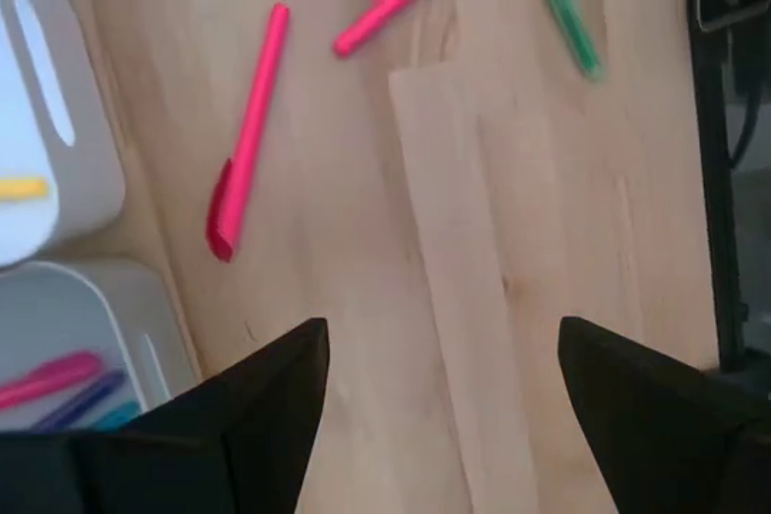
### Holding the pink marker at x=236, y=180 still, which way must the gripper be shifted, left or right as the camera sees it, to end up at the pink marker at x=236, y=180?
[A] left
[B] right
[A]

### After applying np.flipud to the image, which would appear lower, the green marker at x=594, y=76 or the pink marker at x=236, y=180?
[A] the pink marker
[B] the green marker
[B]

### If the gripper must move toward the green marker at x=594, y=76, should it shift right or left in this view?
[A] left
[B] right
[B]

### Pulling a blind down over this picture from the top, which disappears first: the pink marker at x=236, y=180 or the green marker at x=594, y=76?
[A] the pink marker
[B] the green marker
[B]

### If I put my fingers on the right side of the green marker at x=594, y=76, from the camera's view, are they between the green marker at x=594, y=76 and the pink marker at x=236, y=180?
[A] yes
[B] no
[B]

